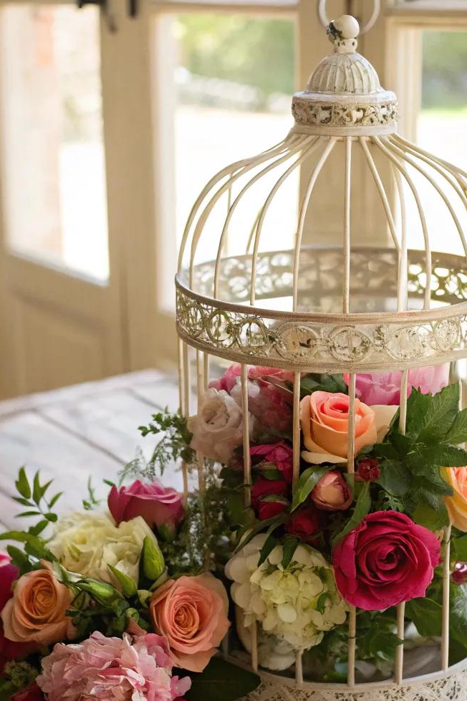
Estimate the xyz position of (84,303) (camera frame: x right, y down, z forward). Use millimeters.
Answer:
(-353, -111, 2842)

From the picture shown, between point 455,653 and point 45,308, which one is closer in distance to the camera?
point 455,653

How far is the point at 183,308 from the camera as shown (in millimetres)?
1107

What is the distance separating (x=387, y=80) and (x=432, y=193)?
21 centimetres

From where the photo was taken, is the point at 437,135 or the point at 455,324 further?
the point at 437,135

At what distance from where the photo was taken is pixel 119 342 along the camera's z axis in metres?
2.72

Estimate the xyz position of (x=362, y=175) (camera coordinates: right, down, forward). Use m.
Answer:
(0.21, -0.28, 1.93)

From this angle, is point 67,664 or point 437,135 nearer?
point 67,664

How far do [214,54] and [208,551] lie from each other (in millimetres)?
1427

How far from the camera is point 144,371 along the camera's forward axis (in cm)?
220

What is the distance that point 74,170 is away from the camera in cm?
290

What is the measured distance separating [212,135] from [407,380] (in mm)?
1436

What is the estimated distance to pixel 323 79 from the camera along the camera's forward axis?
107 cm

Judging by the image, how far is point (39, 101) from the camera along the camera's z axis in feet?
9.85

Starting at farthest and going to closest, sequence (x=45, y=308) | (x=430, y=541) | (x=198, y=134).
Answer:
(x=45, y=308) → (x=198, y=134) → (x=430, y=541)

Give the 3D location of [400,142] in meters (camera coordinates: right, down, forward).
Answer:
(0.16, -0.20, 1.12)

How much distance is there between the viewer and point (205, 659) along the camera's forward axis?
1068mm

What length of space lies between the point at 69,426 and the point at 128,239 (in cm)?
78

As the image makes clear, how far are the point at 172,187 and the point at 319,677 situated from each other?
156 cm

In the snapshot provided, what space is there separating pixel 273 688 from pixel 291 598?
0.39ft

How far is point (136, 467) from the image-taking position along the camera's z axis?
117 centimetres

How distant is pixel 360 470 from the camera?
1.02 m

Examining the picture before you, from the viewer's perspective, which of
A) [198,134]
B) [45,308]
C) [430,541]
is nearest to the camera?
[430,541]
